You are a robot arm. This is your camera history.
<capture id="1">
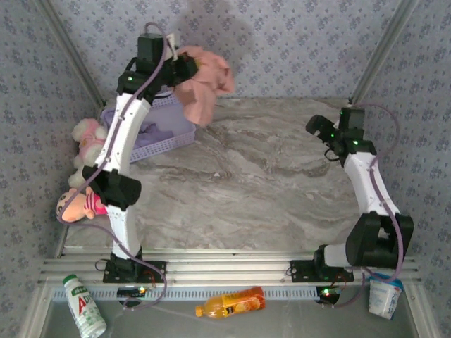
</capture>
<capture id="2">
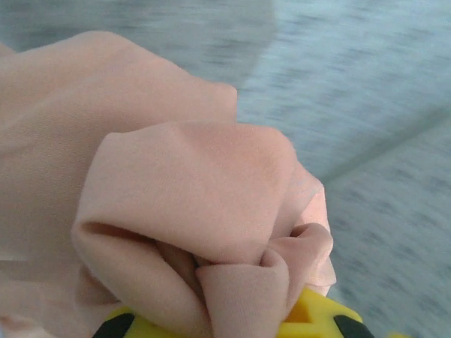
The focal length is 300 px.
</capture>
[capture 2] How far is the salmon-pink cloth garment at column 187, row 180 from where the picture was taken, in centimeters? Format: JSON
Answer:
{"answer_cm": 6}
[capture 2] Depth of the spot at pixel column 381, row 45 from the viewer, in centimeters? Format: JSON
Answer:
{"answer_cm": 41}
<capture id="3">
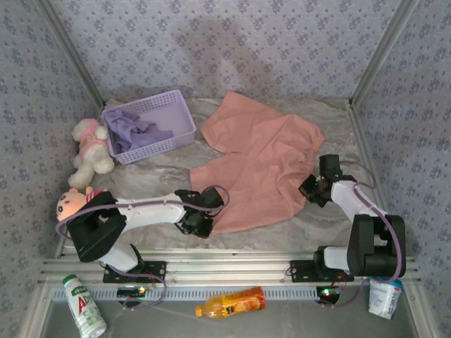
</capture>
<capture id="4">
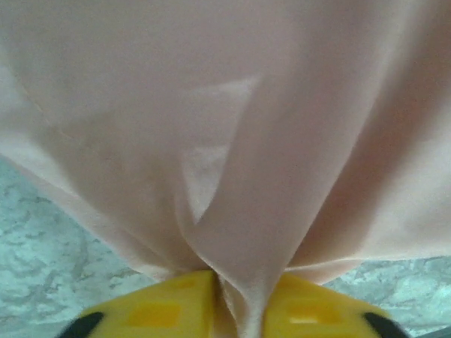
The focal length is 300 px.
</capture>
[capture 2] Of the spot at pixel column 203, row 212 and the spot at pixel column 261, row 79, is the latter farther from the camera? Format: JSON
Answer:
{"answer": true}
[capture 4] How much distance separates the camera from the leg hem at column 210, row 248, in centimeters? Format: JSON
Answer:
{"answer_cm": 8}
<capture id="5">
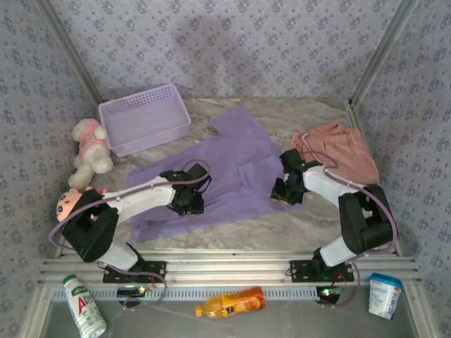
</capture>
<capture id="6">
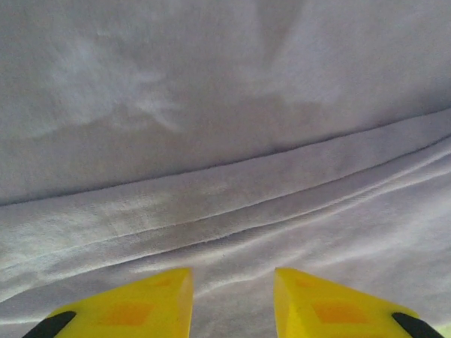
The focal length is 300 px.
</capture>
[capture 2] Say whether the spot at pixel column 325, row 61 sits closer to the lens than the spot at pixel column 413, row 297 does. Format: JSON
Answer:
{"answer": true}
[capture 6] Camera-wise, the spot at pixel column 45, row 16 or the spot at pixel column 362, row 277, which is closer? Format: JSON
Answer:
{"answer": "spot at pixel column 45, row 16"}
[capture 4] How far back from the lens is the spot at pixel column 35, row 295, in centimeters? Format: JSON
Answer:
{"answer_cm": 9}
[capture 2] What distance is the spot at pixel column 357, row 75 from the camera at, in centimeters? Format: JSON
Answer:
{"answer_cm": 46}
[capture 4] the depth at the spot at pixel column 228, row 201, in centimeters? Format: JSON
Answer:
{"answer_cm": 8}
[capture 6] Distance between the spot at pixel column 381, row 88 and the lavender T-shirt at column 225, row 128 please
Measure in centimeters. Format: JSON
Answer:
{"answer_cm": 6}
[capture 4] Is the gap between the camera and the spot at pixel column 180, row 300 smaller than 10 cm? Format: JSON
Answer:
{"answer": true}
